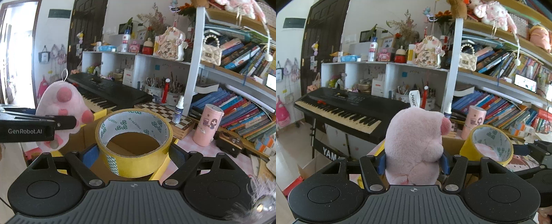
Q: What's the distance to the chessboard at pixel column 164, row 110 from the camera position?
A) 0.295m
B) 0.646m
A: B
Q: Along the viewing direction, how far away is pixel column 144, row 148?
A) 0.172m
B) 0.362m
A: B
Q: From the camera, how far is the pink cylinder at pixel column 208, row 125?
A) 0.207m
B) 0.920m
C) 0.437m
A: C
